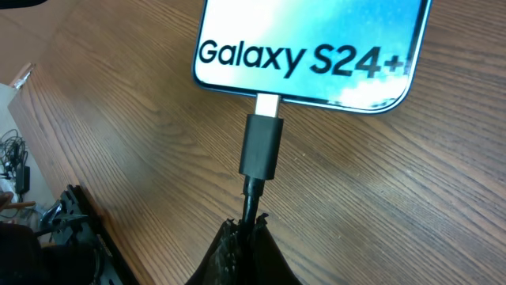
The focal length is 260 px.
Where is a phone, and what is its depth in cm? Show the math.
Location: (326, 52)
Opposite edges: (194, 57), (417, 57)
Apparent size = 417 − 194 = 223 px
True size ≈ 7.2 cm
Distance from the camera = focal length × true size / apparent size = 260 × 7.2 / 223 = 8.4 cm
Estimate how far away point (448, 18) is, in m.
0.285
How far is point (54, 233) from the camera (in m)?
0.414
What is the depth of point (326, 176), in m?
0.295
